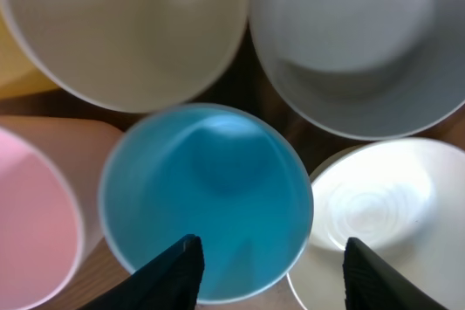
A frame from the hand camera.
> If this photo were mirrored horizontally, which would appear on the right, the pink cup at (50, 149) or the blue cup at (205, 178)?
the pink cup
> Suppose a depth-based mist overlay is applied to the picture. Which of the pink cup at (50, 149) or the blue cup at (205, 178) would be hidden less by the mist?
the pink cup
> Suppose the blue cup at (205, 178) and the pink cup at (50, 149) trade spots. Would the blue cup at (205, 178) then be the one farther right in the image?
no
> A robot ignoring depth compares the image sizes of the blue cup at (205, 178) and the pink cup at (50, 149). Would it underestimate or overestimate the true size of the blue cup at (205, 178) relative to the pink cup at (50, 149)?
underestimate
